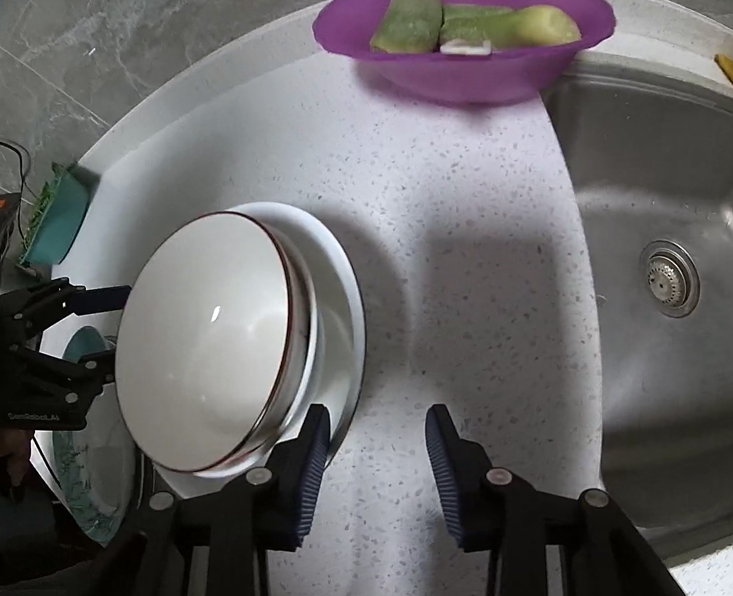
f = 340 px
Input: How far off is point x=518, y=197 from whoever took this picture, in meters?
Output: Approximately 0.182 m
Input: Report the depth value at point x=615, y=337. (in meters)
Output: Approximately 0.334 m
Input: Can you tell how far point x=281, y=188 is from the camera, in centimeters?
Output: Approximately 24.9 cm
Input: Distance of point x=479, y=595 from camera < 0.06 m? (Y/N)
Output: N
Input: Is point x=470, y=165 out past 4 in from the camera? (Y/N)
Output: Y
